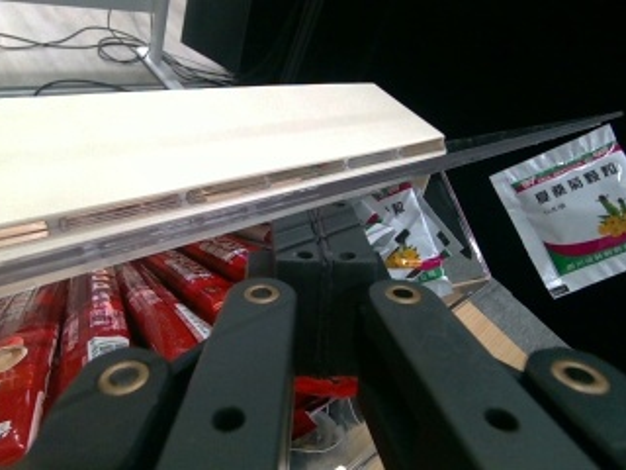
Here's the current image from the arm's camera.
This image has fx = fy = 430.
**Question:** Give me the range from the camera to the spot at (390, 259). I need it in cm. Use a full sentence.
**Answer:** The depth of the spot at (390, 259) is 25.3 cm.

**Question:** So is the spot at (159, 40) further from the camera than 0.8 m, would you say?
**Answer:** Yes.

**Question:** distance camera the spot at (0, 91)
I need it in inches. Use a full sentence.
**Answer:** The spot at (0, 91) is at a depth of 58.1 in.

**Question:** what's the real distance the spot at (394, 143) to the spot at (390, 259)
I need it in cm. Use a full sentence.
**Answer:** The straight-line distance between the spot at (394, 143) and the spot at (390, 259) is 6.6 cm.

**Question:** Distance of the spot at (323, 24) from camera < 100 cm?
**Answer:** No.

